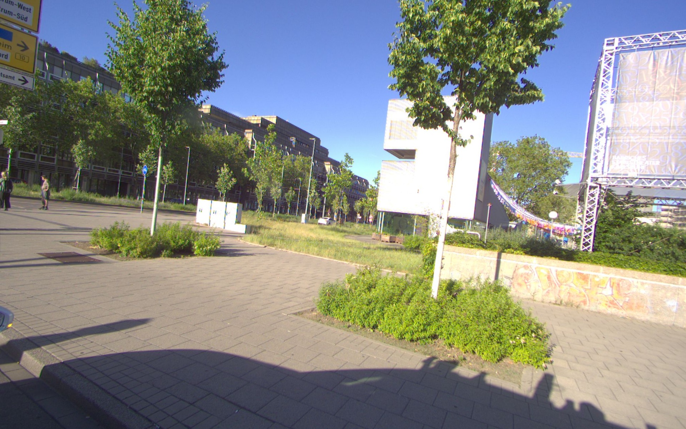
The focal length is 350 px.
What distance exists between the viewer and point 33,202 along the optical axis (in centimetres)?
2283

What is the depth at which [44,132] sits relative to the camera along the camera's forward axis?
45971 mm

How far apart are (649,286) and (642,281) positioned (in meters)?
0.13

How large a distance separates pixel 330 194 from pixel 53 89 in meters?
41.0

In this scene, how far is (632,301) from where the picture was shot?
7.08m

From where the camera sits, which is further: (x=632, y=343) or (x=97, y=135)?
(x=97, y=135)

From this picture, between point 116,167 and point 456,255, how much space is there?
73.2 m

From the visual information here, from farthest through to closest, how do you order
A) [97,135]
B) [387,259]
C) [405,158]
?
1. [97,135]
2. [405,158]
3. [387,259]

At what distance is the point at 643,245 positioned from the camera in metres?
12.5

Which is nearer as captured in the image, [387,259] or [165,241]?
[165,241]

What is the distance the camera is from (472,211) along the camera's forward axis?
103ft

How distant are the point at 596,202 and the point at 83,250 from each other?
1757 cm

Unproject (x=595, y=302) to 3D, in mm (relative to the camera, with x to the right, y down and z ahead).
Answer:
(5256, 1583, 7375)

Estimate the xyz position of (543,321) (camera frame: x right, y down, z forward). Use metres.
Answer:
(3.39, 1.59, 6.01)

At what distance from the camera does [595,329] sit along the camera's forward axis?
19.5ft

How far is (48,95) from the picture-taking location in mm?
47014

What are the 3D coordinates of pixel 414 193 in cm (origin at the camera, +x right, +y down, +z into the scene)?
(675, -283, 3413)

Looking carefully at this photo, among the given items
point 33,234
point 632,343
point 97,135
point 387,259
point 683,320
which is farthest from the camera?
point 97,135

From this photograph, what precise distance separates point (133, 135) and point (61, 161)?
1324 centimetres

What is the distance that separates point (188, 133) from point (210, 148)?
221ft

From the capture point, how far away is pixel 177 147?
66.6 m

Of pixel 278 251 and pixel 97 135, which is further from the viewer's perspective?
pixel 97 135

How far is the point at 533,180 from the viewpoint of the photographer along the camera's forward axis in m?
65.1
